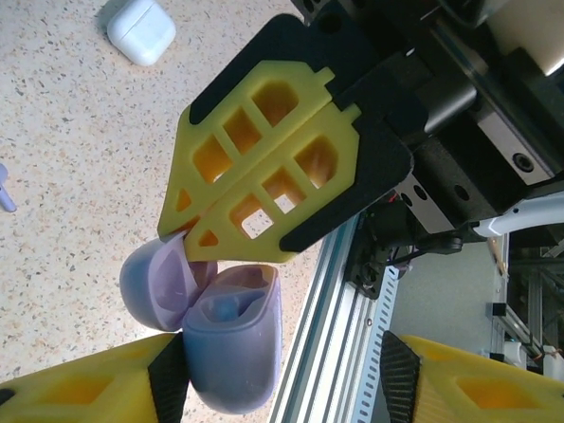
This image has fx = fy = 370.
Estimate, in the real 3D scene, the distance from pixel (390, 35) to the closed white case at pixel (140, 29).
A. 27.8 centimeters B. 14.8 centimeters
A. 27.8 centimeters
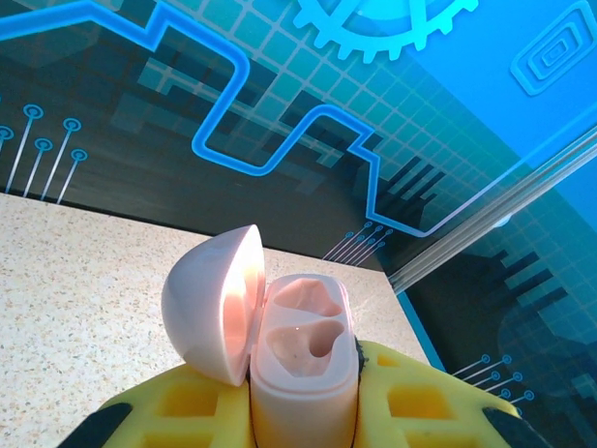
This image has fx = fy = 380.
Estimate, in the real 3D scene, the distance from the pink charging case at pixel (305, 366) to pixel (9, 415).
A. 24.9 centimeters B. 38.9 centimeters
B. 38.9 centimeters
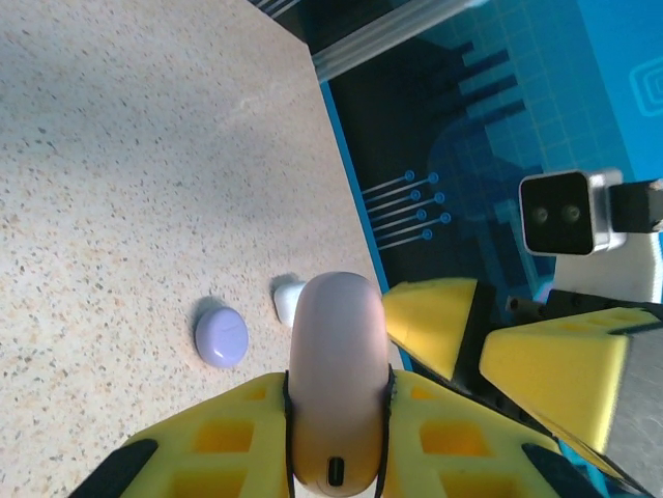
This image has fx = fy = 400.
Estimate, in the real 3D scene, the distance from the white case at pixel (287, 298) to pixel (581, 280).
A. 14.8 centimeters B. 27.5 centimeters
B. 27.5 centimeters
